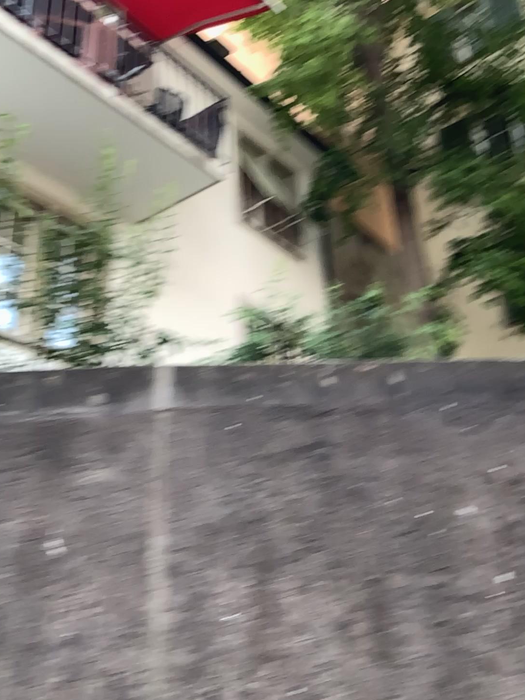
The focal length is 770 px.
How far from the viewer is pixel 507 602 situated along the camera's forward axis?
2.12 metres

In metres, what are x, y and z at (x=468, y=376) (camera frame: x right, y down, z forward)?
(0.64, 0.08, 2.41)

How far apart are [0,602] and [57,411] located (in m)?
0.53

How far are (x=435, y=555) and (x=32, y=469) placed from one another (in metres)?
1.15

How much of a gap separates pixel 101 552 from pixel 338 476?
2.26ft

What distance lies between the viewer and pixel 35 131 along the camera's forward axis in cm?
486

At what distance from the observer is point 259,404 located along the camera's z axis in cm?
231

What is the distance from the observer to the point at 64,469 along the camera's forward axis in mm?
2198

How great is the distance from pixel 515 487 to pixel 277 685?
875 mm

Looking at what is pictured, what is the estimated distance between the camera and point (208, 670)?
198 centimetres

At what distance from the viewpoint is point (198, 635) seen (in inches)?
79.6

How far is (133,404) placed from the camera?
2290 mm

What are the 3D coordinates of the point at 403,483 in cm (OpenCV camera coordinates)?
(41, 39, 225)

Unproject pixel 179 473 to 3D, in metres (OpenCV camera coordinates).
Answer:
(-0.23, 0.35, 2.21)

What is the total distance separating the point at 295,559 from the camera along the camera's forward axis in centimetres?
213

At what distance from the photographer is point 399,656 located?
2031 millimetres
